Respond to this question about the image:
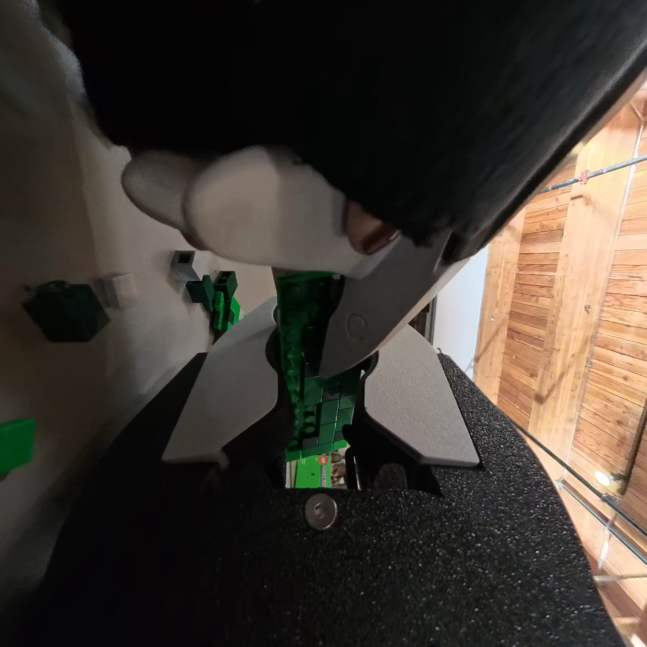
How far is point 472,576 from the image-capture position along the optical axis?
42mm

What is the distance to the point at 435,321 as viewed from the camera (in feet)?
13.124

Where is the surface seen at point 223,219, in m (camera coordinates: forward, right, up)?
(0.032, -0.012, 0.012)

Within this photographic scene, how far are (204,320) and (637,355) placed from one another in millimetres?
3506

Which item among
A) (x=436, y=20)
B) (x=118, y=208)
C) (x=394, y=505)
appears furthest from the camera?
(x=118, y=208)

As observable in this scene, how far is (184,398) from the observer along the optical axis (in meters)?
0.076

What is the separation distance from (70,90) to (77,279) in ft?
0.140

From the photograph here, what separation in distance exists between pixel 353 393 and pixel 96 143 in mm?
115

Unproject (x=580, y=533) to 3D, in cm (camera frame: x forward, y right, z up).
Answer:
(281.8, 267.1, -218.5)

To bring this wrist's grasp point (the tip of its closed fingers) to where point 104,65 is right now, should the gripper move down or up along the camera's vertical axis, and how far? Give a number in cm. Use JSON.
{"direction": "up", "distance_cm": 2.8}

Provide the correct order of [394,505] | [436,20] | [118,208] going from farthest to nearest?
[118,208] > [394,505] > [436,20]

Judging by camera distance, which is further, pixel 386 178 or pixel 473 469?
pixel 473 469

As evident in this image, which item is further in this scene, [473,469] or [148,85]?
[473,469]

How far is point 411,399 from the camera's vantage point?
7.6cm

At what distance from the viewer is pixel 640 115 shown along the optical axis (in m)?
2.246

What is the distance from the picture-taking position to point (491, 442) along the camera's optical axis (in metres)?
0.065

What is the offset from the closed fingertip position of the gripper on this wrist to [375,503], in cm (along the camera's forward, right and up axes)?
(-9.3, 0.9, -4.3)

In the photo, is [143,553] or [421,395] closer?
[143,553]

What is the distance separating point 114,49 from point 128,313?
2.45 inches

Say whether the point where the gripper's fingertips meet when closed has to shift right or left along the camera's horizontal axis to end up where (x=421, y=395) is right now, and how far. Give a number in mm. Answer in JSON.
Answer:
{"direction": "right", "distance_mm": 28}

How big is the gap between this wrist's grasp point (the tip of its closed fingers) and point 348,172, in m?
0.112

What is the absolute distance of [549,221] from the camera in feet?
10.504

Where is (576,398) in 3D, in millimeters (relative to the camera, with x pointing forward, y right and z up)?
(2805, 2617, -778)

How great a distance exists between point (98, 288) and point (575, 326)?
3.613 metres

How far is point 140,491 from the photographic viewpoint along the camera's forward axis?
55 millimetres

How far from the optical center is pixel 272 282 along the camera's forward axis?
306 millimetres

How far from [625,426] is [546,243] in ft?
6.738
